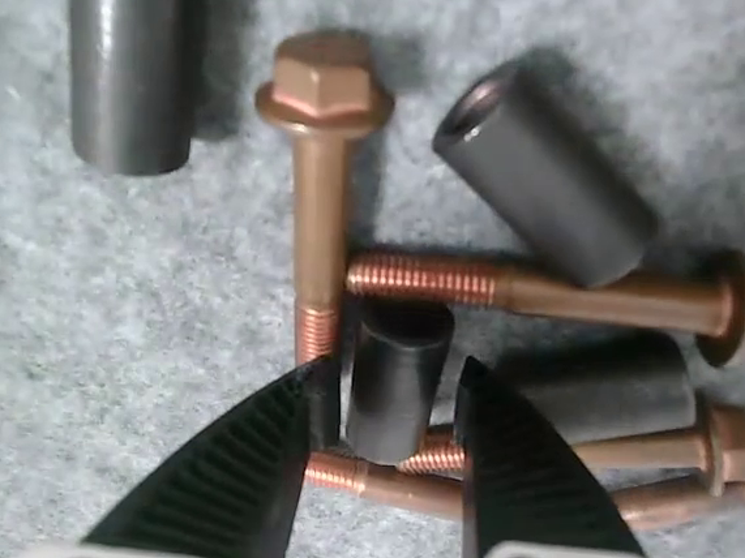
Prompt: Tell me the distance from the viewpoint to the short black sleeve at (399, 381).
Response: Close to 107 millimetres.

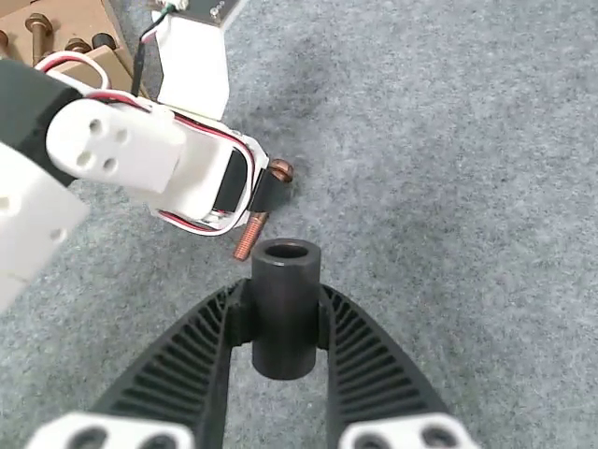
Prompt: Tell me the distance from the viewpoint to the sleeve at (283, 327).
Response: Close to 119 millimetres.

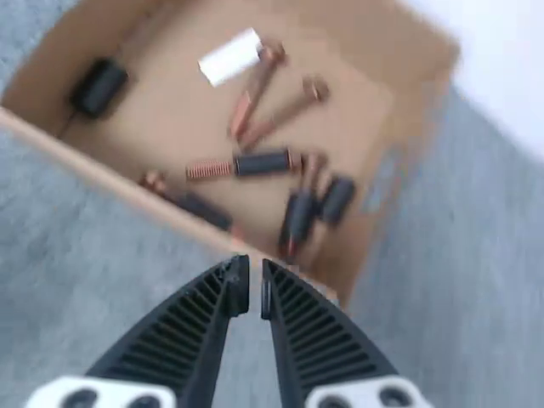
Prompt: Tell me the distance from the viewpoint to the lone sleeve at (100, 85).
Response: Close to 228 millimetres.

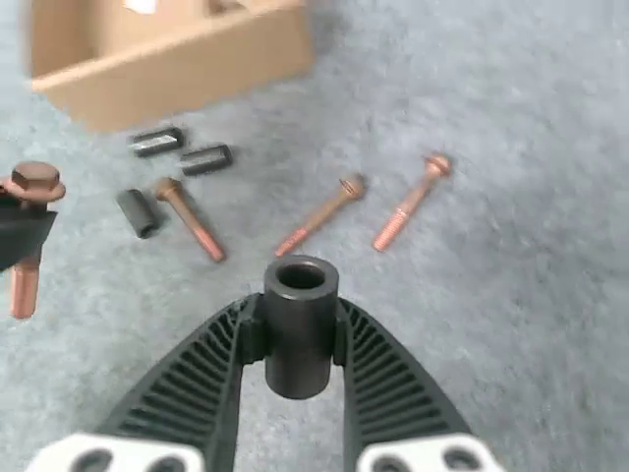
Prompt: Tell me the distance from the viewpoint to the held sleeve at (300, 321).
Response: Close to 114 millimetres.

